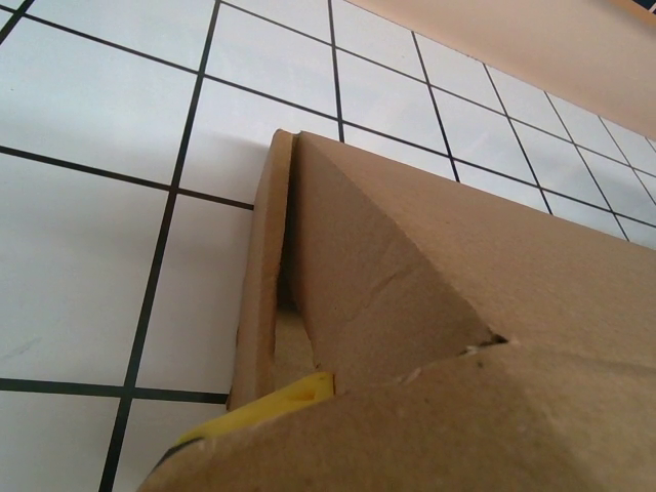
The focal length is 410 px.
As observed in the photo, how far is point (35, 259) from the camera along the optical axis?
0.160 m

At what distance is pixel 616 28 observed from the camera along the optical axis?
19.21 inches

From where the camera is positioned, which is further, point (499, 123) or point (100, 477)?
point (499, 123)

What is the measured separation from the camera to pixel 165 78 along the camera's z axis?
24.5 centimetres

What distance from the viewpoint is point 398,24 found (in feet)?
1.438

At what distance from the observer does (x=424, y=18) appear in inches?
18.16

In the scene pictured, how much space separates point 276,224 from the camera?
0.520ft

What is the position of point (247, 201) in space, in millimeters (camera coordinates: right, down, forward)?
(-42, -25, 220)

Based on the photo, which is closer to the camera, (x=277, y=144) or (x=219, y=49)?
(x=277, y=144)

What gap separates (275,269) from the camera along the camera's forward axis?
148 millimetres

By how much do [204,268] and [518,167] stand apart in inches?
12.03

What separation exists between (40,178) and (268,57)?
0.185 meters

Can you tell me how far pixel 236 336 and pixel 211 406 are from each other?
30 mm

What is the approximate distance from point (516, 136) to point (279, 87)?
0.823ft

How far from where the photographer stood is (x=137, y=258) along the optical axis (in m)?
0.177

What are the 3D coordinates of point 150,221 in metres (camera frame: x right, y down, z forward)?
(-0.082, -0.012, 0.189)
